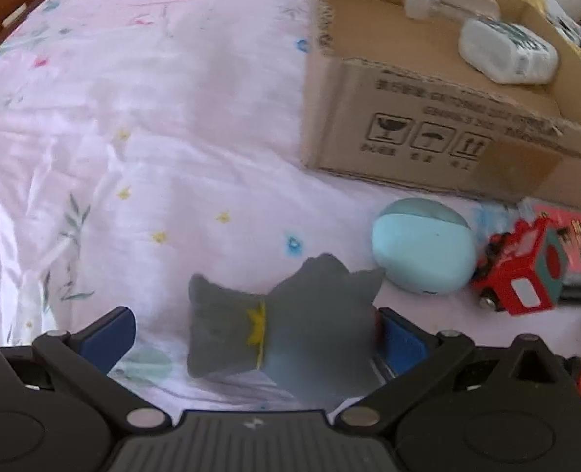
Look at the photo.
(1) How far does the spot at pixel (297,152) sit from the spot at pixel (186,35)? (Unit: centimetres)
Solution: approx. 14.5 centimetres
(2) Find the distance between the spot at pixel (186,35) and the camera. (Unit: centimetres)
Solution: approx. 24.8 centimetres
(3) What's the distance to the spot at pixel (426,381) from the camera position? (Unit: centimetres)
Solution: approx. 7.3 centimetres
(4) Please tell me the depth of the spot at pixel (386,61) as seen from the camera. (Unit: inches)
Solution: approx. 9.7 inches
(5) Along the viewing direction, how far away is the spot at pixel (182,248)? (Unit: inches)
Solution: approx. 6.6 inches
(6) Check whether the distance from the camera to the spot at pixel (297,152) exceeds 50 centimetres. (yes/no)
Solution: no
